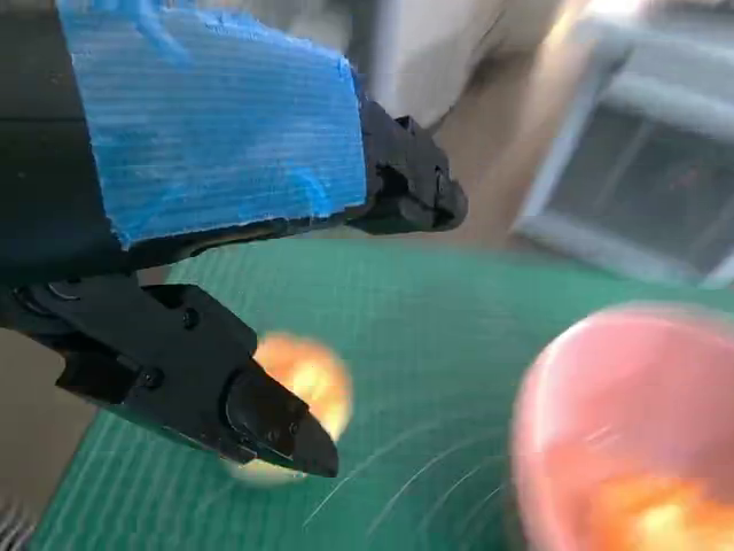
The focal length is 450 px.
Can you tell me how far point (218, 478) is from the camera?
0.254 meters

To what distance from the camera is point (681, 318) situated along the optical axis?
0.861ft

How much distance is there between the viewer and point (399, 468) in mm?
271

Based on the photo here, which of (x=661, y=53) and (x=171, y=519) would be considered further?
(x=661, y=53)

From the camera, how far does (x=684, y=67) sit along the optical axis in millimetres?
816

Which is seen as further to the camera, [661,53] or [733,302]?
[661,53]

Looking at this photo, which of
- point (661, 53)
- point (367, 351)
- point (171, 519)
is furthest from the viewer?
point (661, 53)

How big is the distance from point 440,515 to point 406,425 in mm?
57

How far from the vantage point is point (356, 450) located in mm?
276

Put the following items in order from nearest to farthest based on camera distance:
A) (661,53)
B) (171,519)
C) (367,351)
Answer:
(171,519) < (367,351) < (661,53)

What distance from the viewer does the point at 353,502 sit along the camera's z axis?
0.254 metres

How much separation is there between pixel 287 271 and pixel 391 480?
0.184 meters

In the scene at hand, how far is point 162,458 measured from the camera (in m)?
0.258

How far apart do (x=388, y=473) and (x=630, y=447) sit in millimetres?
151

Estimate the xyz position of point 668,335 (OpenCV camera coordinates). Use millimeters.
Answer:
(177, 33, 260)

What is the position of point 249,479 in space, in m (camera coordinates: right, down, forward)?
(-0.066, 0.114, 0.255)

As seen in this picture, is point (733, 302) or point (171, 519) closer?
point (171, 519)

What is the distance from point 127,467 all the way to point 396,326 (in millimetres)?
197

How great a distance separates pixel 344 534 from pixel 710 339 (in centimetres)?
23.4

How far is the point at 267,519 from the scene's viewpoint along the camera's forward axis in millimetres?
243

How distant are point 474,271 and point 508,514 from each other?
202 mm

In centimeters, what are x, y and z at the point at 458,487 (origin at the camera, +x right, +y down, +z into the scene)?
(5.5, 12.5, 26.7)

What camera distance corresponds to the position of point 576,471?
259 millimetres
